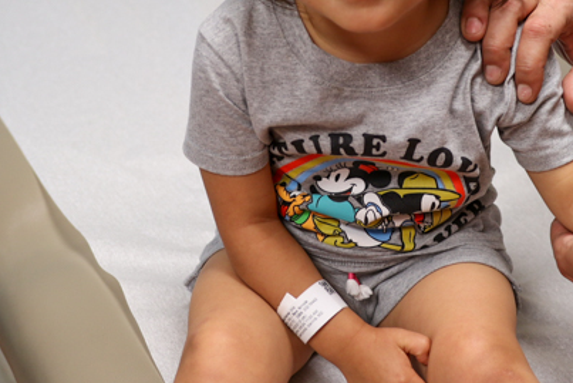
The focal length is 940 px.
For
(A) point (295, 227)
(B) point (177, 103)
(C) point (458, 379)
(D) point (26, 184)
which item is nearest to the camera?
(C) point (458, 379)

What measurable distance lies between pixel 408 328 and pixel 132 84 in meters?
0.63

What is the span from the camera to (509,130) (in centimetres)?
82

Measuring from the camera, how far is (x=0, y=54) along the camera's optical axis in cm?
130

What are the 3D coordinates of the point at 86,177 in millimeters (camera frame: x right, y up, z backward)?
(-240, 18, -1149)

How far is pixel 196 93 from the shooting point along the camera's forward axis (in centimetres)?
83

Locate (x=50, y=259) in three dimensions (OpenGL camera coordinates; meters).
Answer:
(-0.24, -0.07, -0.98)

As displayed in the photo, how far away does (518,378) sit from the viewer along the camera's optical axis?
75 cm

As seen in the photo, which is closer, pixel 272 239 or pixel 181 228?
pixel 272 239

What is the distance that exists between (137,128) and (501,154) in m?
0.48

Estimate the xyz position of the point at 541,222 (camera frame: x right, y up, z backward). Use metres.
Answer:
(0.30, -0.04, -1.11)

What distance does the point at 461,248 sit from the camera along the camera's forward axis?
0.88 meters

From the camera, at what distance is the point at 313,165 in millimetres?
861

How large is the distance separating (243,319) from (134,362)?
0.11 meters

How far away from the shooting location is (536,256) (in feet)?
3.45

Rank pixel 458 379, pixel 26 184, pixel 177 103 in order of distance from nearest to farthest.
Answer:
pixel 458 379 < pixel 26 184 < pixel 177 103

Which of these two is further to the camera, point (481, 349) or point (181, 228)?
point (181, 228)

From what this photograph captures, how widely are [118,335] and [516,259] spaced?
0.44 meters

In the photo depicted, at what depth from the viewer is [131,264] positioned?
1022 millimetres

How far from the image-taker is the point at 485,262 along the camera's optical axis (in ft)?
2.86

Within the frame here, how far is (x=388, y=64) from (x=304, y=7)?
0.29 feet

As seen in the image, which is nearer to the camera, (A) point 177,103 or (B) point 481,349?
(B) point 481,349

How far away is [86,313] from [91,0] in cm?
70
